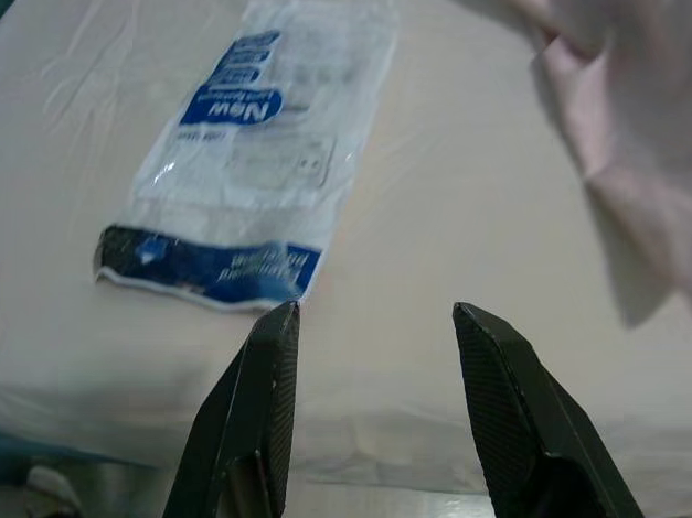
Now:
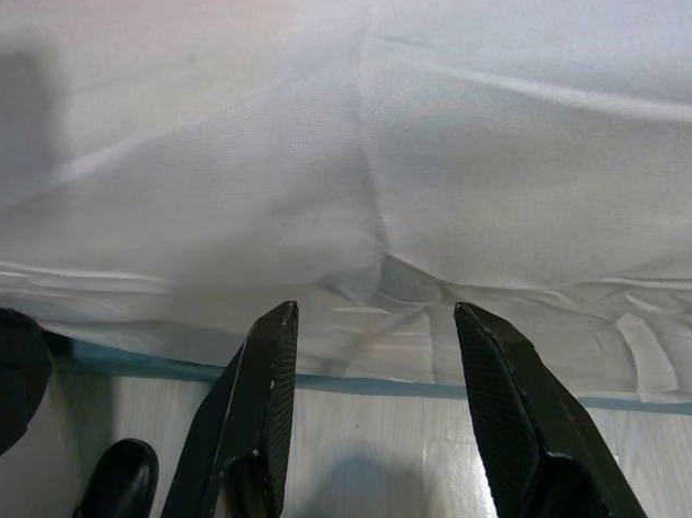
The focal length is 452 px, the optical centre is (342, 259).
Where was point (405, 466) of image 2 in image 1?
out of view
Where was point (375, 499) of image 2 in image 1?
out of view
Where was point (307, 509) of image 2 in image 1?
out of view
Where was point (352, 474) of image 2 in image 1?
out of view
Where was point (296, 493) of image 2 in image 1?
out of view
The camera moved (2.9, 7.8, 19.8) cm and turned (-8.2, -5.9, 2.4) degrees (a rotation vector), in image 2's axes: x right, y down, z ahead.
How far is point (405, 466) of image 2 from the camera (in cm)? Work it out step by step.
Match in image 1: out of view, so can't triangulate
Depth: about 50.2 cm
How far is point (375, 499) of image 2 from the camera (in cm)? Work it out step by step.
Match in image 1: out of view, so can't triangulate
Depth: about 49.4 cm
